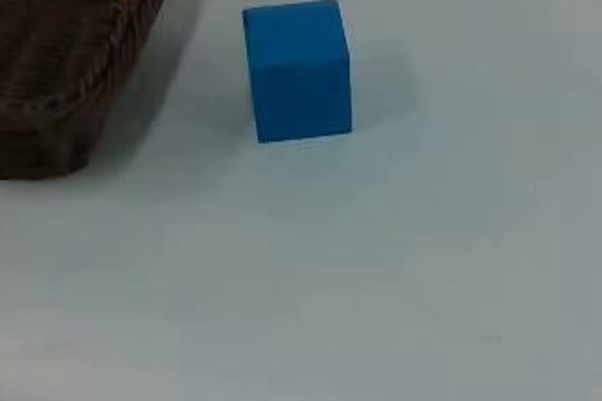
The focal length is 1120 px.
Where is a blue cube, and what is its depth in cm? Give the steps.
Location: (301, 68)
Edges: (292, 4), (307, 139)
Apparent size = sqrt((307 - 292)^2 + (139 - 4)^2) = 136 px
Actual size: about 6.9 cm
Distance from the camera = focal length * actual size / apparent size = 1120 * 6.9 / 136 = 56.8 cm
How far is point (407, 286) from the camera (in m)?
0.51
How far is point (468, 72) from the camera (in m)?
0.61
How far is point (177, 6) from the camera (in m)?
0.66
